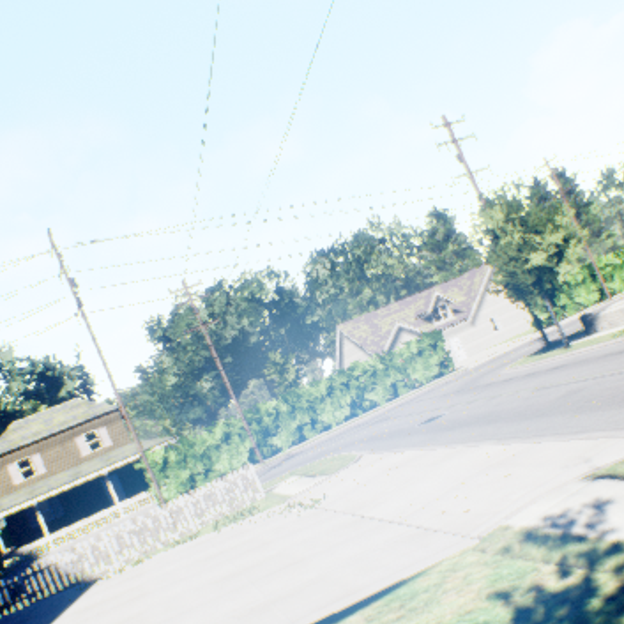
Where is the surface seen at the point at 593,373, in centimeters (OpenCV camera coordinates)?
(761, 176, 1507)

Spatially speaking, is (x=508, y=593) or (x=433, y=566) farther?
(x=433, y=566)

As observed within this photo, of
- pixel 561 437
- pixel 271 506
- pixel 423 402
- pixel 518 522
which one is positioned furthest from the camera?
pixel 423 402

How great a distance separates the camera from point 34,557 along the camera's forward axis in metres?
38.2

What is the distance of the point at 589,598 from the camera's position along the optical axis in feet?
14.7

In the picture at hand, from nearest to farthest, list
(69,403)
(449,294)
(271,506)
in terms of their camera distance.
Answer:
(271,506) < (69,403) < (449,294)

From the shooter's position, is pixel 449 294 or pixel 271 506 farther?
pixel 449 294

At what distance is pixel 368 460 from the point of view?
54.9 ft

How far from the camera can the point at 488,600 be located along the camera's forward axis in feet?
17.0

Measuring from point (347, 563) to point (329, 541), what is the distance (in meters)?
1.68

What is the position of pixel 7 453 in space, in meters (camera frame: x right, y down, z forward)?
(-22.49, 10.71, 41.35)

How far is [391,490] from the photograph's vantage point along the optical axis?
11.5 meters

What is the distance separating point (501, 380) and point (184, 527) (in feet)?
44.5

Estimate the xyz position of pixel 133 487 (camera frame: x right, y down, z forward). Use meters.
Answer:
(-14.03, 13.99, 43.47)

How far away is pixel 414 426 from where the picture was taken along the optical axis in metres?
20.1

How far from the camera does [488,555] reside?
6.22 metres

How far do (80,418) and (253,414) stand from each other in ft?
54.3

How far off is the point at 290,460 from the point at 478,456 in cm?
1820

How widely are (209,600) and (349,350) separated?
47.5 meters

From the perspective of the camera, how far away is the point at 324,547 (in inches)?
358

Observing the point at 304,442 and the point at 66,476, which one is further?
the point at 66,476

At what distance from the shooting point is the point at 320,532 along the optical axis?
10.3 m

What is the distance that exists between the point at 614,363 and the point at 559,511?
34.3ft
